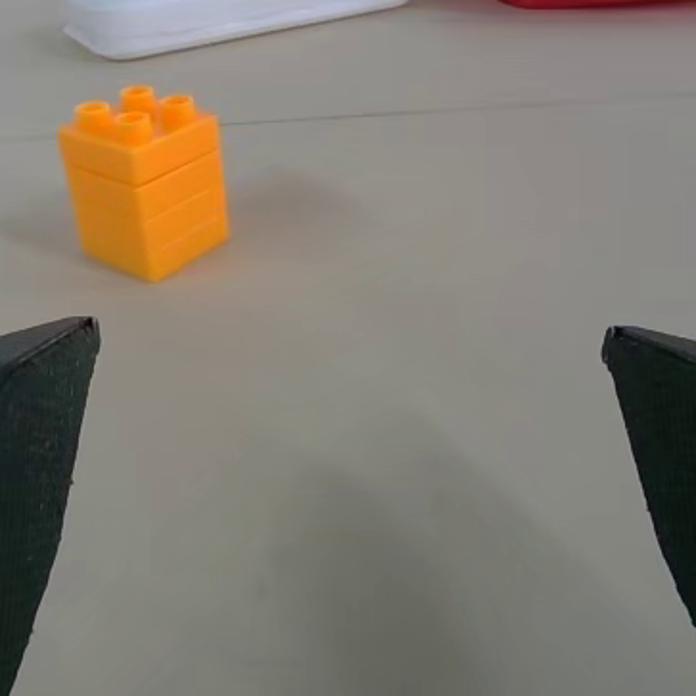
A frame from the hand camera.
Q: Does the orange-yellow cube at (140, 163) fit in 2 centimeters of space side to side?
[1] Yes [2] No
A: [2]
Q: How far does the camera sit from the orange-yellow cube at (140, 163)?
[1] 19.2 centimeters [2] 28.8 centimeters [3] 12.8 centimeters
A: [1]
